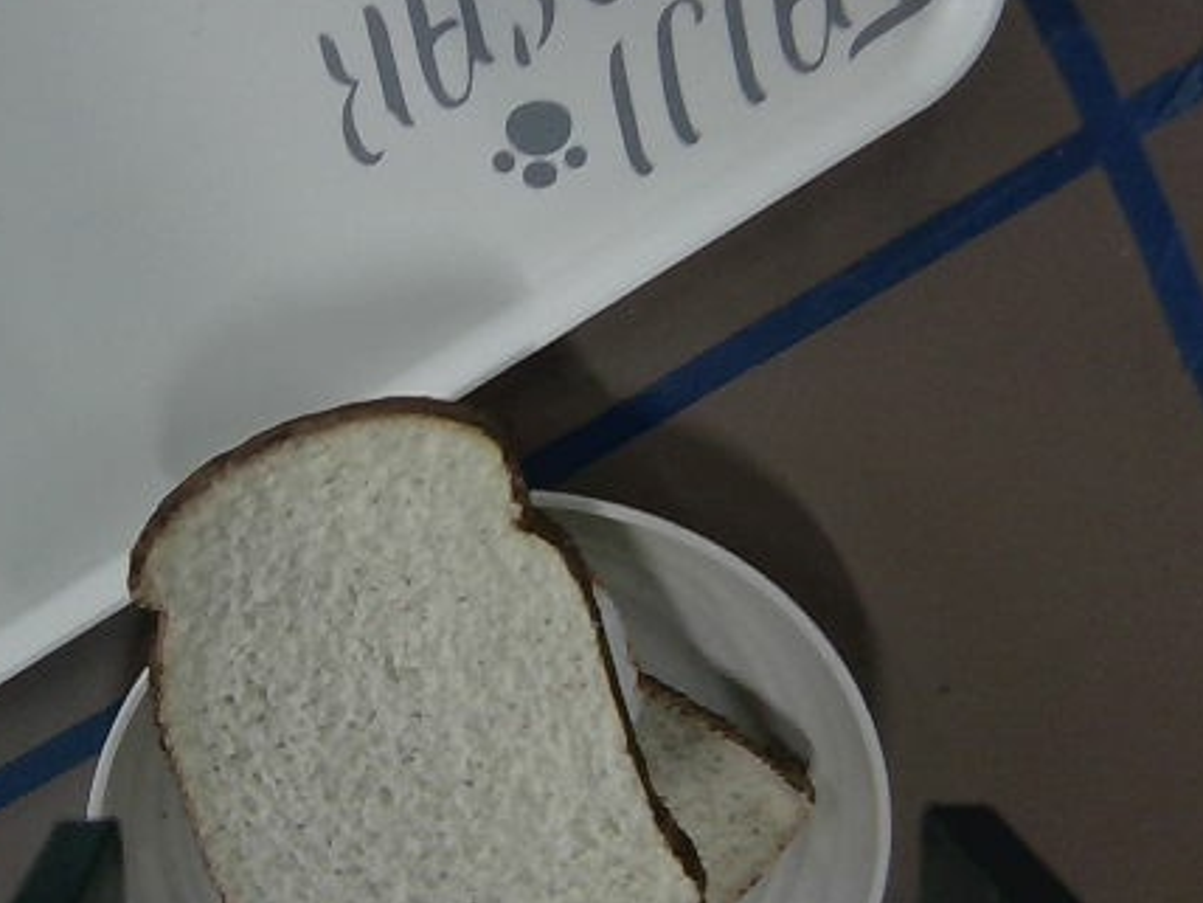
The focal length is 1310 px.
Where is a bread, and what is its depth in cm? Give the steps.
Position in the image: (400, 746)
Endpoints: (182, 782), (598, 626)
Apparent span = √((598 − 182)² + (782 − 626)²) = 444 px
Actual span ≈ 10.0 cm
Distance = focal length × actual span ÷ apparent span = 1310 × 10.0 ÷ 444 = 29.5 cm
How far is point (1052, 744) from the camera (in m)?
0.35
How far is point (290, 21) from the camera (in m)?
0.29
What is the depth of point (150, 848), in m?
0.34
